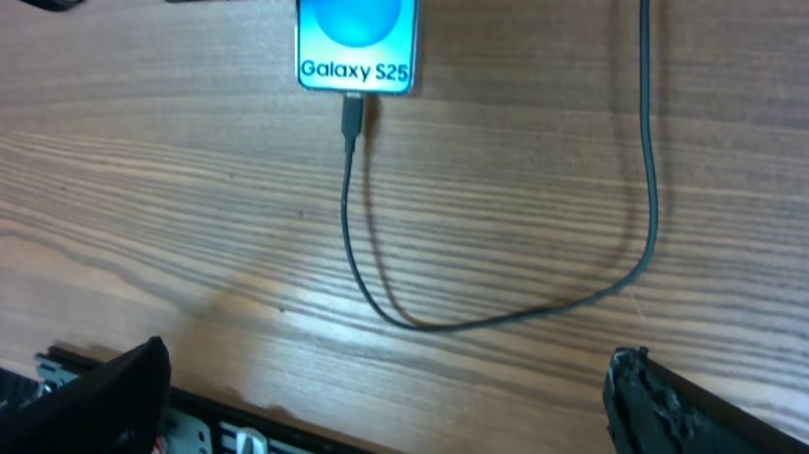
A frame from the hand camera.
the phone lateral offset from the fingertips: 2.0 cm left
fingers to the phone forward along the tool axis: 21.2 cm
